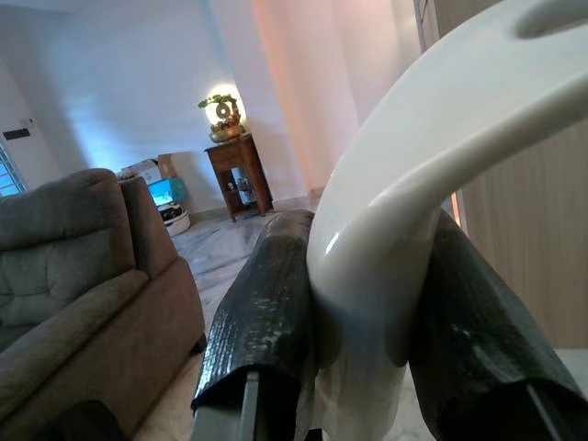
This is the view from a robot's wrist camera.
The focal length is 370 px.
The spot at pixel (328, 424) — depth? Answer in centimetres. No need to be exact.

9 cm.

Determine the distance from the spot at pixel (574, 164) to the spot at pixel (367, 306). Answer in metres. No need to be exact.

1.08 m.

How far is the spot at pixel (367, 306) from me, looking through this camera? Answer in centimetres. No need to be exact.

6 cm.

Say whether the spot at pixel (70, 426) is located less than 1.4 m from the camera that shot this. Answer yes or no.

Yes.

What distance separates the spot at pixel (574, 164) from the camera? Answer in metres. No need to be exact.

0.90 m.

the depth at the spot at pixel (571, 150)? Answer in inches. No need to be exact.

35 in.

